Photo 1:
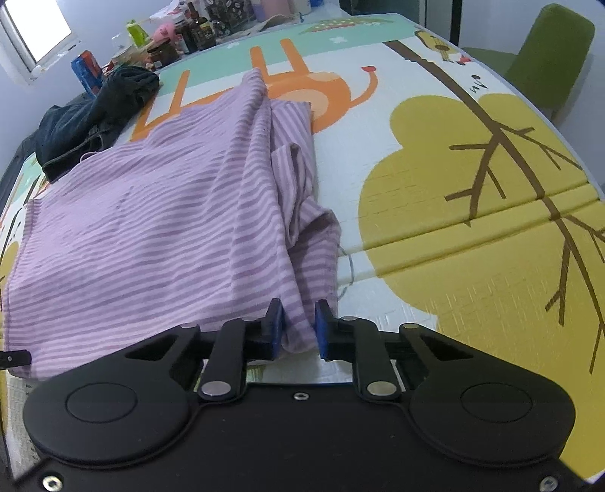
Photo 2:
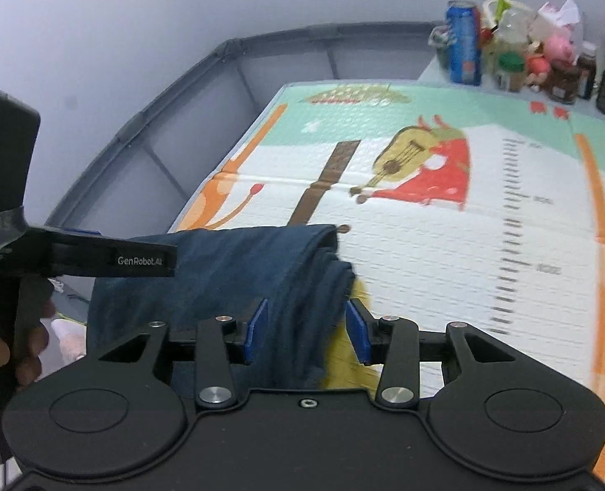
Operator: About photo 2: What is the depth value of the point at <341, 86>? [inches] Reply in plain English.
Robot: Estimated at 20.5 inches.
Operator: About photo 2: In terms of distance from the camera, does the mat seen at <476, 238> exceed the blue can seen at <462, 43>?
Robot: no
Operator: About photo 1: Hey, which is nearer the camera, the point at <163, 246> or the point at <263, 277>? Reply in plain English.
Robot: Looks like the point at <263, 277>.
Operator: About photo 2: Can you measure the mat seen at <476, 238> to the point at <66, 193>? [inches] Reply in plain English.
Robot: It comes to 51.3 inches.
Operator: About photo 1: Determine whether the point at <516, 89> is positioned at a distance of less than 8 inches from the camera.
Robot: no
